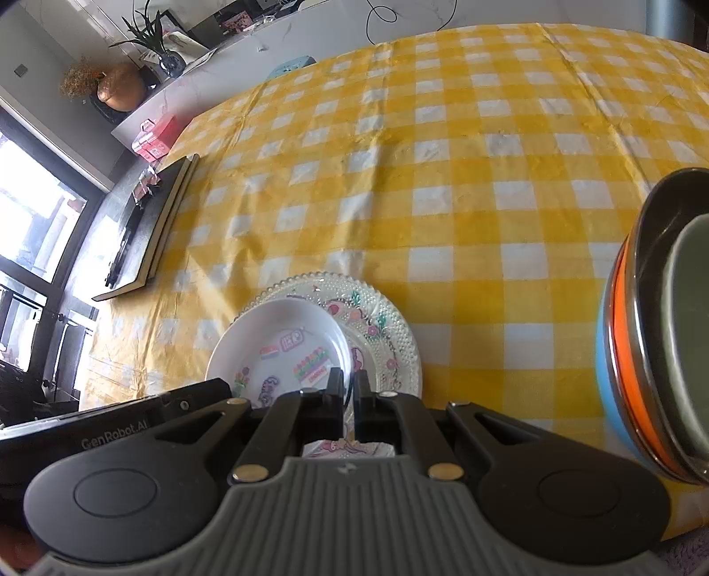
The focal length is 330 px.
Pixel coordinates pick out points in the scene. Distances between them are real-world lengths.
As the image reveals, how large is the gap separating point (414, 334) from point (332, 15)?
57.52 inches

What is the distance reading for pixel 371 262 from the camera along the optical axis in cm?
23.1

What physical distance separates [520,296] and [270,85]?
487 mm

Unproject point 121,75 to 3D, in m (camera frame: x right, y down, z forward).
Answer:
(-1.370, -1.339, 1.293)

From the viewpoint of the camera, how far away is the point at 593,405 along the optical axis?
0.139 m

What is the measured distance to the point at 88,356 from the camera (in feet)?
1.162

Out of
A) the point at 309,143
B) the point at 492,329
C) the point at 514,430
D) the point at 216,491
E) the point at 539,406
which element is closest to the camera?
the point at 216,491

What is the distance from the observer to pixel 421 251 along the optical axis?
22.0cm

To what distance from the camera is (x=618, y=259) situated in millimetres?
102

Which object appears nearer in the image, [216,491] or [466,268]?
[216,491]

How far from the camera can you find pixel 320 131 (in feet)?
1.068

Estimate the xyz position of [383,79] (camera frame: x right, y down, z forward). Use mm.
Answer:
(41, -259, 329)

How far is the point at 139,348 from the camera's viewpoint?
304 mm

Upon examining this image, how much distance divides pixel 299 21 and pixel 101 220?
1.716 meters

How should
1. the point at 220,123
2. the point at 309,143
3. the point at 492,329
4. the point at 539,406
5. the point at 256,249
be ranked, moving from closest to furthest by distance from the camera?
the point at 539,406 < the point at 492,329 < the point at 256,249 < the point at 309,143 < the point at 220,123

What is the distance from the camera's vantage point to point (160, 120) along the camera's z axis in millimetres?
1462

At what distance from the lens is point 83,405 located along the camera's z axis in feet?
1.059

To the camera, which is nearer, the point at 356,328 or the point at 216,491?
the point at 216,491

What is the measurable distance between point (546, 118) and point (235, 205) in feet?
1.038

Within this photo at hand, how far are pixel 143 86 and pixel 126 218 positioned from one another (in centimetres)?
189.1

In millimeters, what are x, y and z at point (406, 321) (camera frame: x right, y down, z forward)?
(36, 14, 205)

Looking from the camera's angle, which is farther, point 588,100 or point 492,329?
point 588,100

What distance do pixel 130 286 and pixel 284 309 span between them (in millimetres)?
270
